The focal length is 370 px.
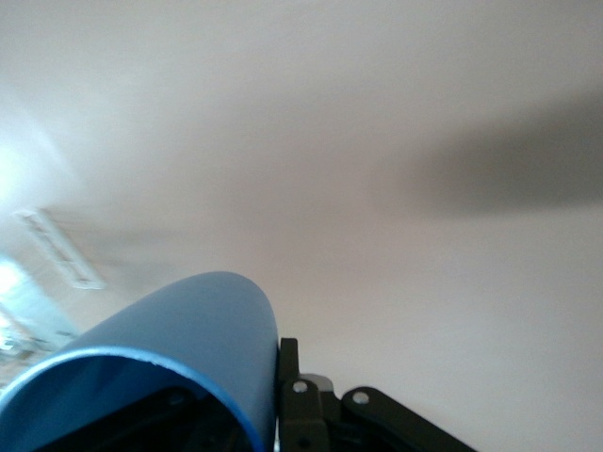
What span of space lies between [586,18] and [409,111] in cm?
11.4

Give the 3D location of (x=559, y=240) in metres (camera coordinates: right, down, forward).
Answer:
(0.203, 0.010, 0.288)

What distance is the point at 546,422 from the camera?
1.358 ft

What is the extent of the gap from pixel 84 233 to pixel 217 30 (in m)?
0.610

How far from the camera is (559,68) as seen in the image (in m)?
0.225

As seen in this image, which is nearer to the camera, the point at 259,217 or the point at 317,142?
the point at 317,142

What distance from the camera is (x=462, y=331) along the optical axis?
15.64 inches

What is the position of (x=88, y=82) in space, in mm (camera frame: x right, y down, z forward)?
(-273, -184, 457)

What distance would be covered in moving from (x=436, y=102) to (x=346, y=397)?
0.233 meters

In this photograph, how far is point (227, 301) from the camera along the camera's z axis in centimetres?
13.6

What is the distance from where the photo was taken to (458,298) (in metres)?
0.372

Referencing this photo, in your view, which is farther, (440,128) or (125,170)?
(125,170)

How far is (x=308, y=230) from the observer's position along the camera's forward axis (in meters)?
0.420

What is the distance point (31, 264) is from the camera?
1028mm

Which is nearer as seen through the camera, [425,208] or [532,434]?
[425,208]

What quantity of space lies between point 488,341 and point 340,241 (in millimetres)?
190

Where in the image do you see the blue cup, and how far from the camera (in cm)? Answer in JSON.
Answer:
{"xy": [197, 330], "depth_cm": 10.7}

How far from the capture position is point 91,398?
0.132 meters
